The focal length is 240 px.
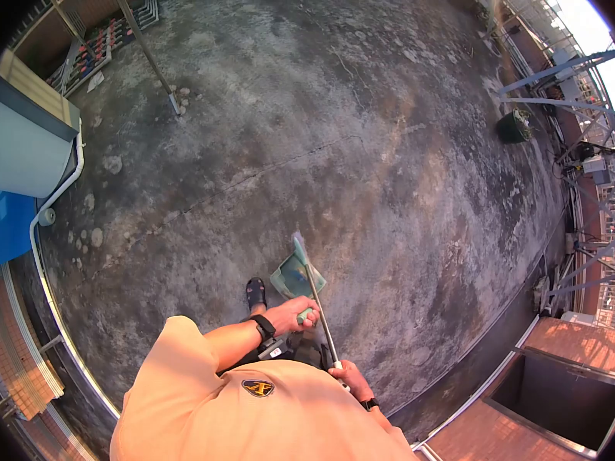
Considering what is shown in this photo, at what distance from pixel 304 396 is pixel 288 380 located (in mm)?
46

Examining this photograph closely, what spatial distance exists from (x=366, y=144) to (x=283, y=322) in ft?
3.94

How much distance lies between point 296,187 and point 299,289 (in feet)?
1.80

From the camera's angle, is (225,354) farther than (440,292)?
No

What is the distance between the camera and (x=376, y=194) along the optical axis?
4.421ft

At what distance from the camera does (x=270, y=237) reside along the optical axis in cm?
123.7

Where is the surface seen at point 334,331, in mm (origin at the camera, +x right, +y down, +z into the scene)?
(156, 587, 1273)

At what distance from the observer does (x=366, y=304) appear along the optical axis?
1.31 m

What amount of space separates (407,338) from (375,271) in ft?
1.82

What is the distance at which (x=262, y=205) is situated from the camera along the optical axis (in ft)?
4.07

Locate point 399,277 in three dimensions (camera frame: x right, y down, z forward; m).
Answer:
(0.562, 0.287, 1.351)

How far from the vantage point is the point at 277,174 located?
1.26 metres

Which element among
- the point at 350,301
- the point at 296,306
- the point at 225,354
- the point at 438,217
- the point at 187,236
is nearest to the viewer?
the point at 225,354

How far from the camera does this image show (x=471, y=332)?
1.42 m

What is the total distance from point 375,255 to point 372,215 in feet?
0.78

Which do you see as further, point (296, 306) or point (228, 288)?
point (228, 288)

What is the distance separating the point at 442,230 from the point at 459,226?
0.614 ft

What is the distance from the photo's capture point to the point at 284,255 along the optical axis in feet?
4.12

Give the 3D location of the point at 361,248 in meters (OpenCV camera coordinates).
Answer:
(0.311, 0.105, 1.333)

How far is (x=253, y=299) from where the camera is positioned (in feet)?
3.85

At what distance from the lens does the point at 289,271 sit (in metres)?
1.24

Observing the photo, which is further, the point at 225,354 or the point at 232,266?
the point at 232,266

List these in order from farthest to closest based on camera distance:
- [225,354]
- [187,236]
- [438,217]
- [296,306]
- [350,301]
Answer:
[438,217] → [350,301] → [187,236] → [296,306] → [225,354]
